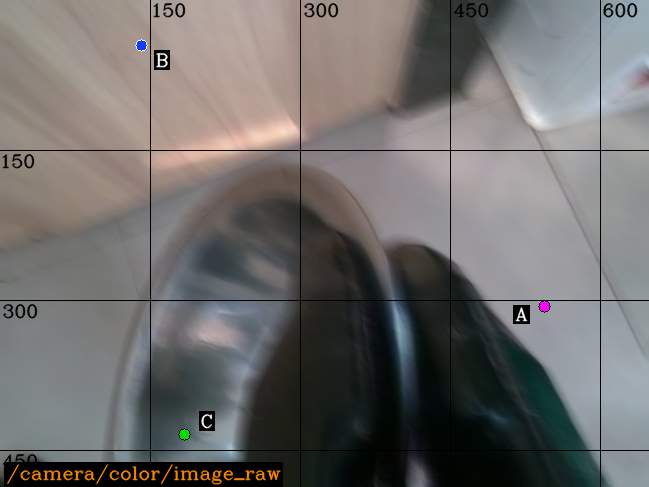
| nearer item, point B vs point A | Point B. |
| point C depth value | 167 mm. |
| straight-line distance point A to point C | 598 mm. |
